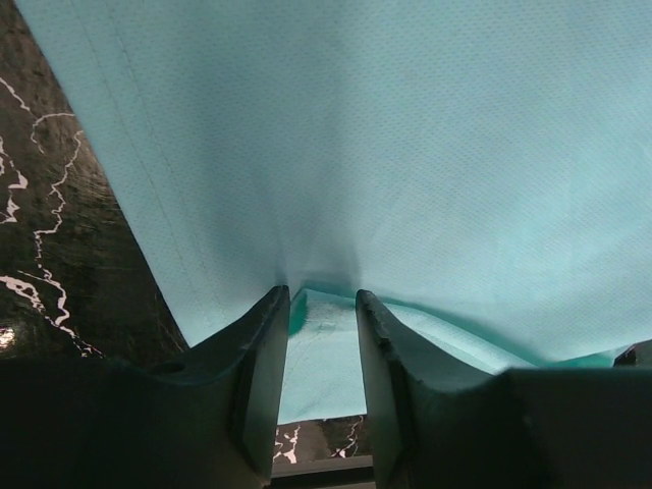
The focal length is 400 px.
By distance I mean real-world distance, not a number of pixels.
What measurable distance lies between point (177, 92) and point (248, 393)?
7.6 cm

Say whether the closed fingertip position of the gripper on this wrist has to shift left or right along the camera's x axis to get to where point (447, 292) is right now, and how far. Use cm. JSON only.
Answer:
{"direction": "right", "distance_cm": 5.3}

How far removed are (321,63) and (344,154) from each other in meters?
0.028

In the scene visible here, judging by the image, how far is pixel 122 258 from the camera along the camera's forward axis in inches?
5.07

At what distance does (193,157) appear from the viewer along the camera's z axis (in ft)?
0.370

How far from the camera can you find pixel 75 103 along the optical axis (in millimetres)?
97

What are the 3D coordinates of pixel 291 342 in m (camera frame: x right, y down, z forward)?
(-0.015, 0.039, 0.165)

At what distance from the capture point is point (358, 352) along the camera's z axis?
180mm

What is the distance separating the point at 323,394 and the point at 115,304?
105mm

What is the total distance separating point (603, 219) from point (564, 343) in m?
0.072

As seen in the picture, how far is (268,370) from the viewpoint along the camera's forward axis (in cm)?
10.7

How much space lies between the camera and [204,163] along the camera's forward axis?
115 millimetres

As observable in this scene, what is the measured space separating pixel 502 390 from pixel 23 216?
0.428ft

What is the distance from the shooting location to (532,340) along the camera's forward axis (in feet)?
0.651

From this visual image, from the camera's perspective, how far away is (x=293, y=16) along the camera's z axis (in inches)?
3.75

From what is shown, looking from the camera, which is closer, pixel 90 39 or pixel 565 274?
pixel 90 39

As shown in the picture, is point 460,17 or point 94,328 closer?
point 460,17

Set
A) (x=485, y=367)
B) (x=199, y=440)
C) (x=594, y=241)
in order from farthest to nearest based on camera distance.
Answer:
(x=485, y=367), (x=594, y=241), (x=199, y=440)

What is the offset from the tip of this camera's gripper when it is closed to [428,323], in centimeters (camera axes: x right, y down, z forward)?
(4.6, 1.4, 2.5)

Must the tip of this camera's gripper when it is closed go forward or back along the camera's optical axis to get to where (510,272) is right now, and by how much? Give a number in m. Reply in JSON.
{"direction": "forward", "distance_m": 0.024}

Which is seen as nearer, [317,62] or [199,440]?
[199,440]

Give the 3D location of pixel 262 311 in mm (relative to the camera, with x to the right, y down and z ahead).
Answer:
(-19, 19, 117)

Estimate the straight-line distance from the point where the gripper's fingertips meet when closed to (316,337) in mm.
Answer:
23

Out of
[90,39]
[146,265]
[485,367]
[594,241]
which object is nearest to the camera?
[90,39]

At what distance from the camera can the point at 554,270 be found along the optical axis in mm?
178

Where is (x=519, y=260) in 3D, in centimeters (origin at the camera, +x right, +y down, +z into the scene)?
(8.3, 0.5, 17.0)

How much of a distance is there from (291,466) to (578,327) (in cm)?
18.8
